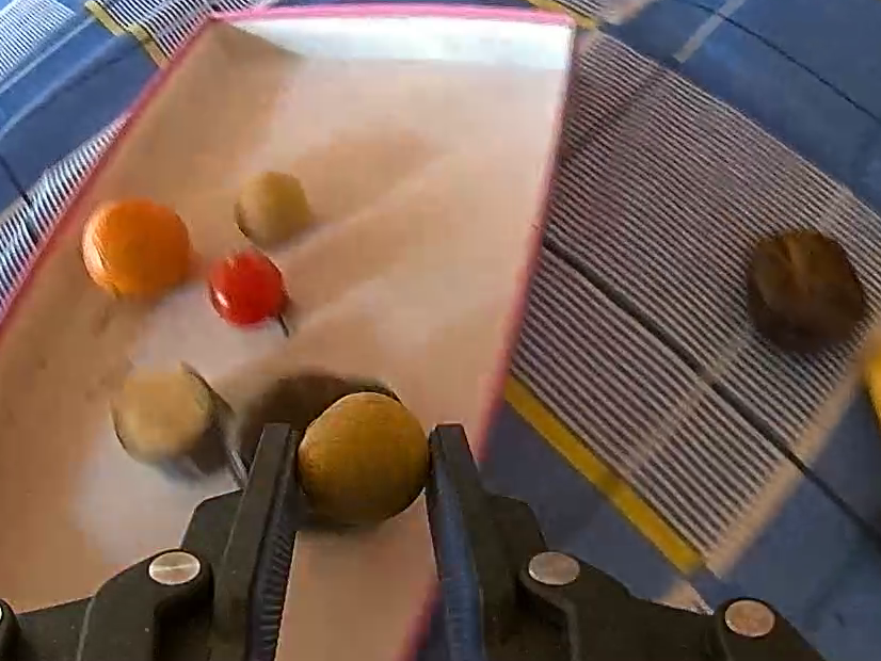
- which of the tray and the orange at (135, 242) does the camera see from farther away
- the tray
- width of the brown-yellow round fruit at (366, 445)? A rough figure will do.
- roughly 2 cm
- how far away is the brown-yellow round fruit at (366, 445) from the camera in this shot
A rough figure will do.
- roughly 11 cm
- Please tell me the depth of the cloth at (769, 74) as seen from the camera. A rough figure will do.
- roughly 24 cm
